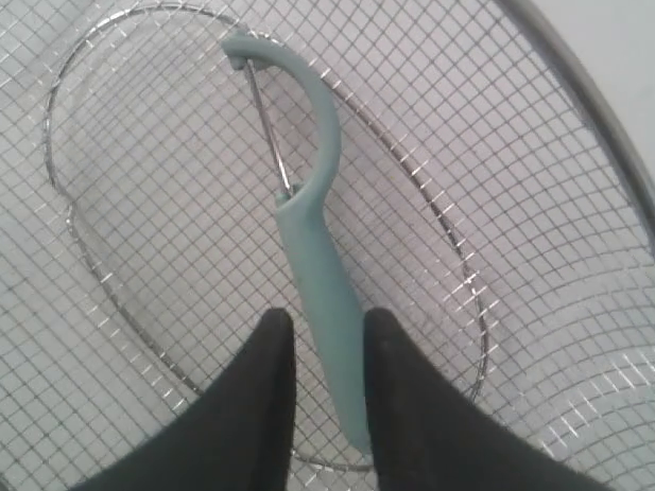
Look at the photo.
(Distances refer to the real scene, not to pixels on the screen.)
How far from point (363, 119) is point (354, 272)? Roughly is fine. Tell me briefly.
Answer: Just about 6 cm.
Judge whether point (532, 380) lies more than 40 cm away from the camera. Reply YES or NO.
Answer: NO
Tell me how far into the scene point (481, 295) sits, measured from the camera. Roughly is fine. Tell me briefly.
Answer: It's 21 cm away.
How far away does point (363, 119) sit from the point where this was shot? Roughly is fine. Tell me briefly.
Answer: About 20 cm.
